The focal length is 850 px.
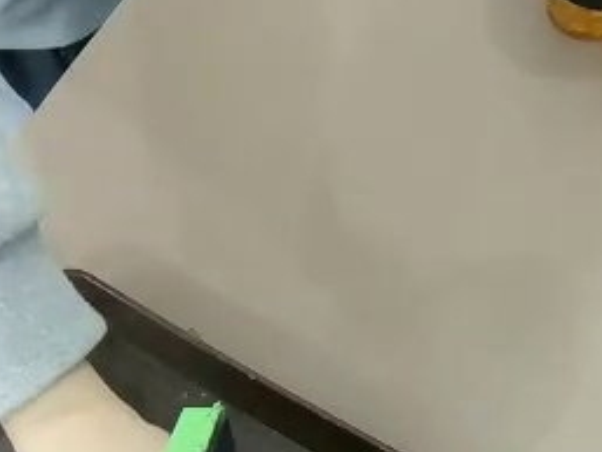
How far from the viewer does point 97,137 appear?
1.723 ft

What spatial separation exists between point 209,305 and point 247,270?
0.028m

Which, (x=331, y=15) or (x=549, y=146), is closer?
(x=549, y=146)

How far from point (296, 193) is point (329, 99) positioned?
63 mm

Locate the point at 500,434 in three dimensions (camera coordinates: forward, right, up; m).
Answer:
(0.402, 0.097, -0.104)

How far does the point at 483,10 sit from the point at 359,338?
21.6 centimetres

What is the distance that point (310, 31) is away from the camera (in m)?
0.523

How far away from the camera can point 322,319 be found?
1.463ft

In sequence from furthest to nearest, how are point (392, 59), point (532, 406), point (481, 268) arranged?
point (392, 59)
point (481, 268)
point (532, 406)

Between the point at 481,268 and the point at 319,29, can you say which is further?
the point at 319,29

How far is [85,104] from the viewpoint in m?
0.539

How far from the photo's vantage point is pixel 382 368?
429mm

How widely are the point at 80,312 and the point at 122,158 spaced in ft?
0.587

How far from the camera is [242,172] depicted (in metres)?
0.493

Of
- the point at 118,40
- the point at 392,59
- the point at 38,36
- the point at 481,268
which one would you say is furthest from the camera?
the point at 38,36

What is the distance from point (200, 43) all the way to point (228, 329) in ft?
0.635

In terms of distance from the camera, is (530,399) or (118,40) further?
(118,40)

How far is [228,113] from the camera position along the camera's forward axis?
511 mm

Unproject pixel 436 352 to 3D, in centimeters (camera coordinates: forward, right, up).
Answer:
(42.6, 6.8, -6.5)

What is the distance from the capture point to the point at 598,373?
0.402 m

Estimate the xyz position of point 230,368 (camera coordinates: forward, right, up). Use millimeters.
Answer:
(426, -36, -73)

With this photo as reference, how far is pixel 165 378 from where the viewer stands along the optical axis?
0.449 metres

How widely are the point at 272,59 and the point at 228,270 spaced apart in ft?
0.457
